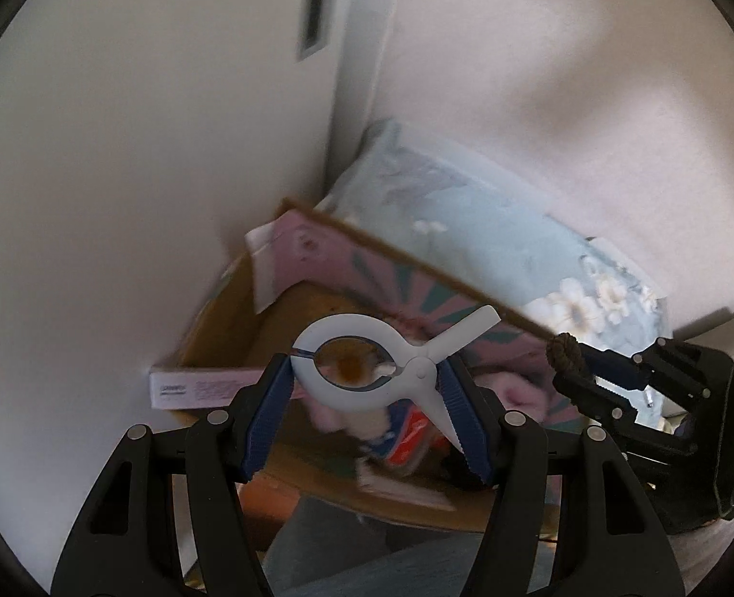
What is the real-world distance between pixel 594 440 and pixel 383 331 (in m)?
0.091

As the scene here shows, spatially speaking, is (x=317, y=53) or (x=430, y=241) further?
(x=430, y=241)

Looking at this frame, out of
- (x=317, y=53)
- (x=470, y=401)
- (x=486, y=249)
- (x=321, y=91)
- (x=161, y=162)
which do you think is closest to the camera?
(x=470, y=401)

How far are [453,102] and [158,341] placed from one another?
1.387ft

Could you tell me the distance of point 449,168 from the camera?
378 mm

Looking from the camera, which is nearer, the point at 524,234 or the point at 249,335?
the point at 249,335

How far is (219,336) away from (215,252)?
0.067 m

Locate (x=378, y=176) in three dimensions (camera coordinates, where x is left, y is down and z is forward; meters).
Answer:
(-0.014, -0.150, 0.344)

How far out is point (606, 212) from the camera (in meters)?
0.347

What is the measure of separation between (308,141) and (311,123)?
0.89 inches

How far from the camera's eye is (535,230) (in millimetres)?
360

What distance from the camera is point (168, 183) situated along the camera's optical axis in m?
0.132

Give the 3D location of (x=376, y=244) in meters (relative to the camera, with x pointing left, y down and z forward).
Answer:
(-0.007, -0.043, 0.230)

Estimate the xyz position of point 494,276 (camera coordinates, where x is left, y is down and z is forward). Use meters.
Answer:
(-0.144, -0.025, 0.312)

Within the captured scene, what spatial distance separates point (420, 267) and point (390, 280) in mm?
33

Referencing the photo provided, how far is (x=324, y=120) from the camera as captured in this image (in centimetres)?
30.5

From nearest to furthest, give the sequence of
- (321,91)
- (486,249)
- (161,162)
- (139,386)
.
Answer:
(161,162) → (139,386) → (321,91) → (486,249)

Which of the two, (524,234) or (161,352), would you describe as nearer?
(161,352)

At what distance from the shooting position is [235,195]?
208 mm

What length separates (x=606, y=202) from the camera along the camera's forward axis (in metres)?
0.334

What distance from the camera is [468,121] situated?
1.108 ft

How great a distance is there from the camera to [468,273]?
307 millimetres

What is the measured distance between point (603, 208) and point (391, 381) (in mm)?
469
